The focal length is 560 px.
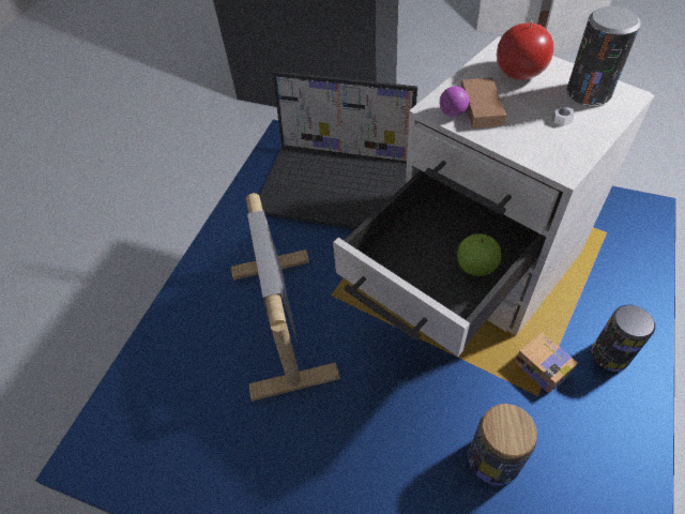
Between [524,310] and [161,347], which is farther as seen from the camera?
[161,347]

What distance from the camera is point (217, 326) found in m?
1.079

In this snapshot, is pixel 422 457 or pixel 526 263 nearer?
pixel 526 263

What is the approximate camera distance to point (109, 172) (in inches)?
88.74

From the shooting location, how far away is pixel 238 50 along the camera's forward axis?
228.1 centimetres

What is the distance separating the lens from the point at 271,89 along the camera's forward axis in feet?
7.809

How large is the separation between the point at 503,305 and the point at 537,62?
15.88 inches

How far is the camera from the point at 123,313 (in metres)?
1.836

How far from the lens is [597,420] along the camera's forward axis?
92.7cm

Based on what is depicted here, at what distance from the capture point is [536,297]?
0.973m

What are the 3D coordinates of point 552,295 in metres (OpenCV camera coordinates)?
(0.409, 0.074, 1.080)

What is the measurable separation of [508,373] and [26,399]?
1.435 meters

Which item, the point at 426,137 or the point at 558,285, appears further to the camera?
the point at 558,285

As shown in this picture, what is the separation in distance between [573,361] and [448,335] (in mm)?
309

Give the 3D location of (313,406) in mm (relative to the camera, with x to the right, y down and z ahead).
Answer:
(-51, 261, 969)

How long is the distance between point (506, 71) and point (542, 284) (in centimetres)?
35.4

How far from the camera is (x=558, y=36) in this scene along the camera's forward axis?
2506mm
